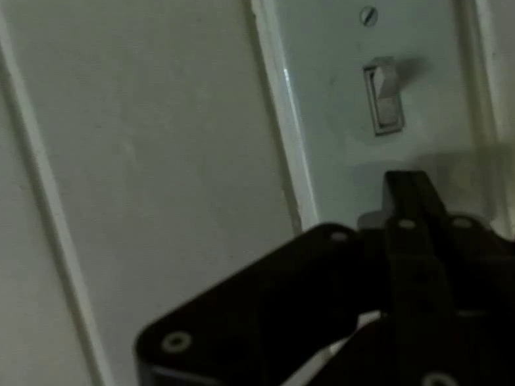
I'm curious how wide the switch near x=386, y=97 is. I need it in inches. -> 0.5 in
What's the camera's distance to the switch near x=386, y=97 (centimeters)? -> 17.4 cm
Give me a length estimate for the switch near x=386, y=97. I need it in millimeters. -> 28 mm
